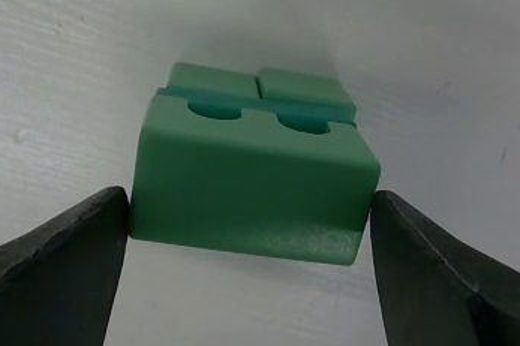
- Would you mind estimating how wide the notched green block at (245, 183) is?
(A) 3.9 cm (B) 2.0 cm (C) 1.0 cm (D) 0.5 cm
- A
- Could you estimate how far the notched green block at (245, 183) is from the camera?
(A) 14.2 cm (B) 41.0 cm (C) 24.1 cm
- A
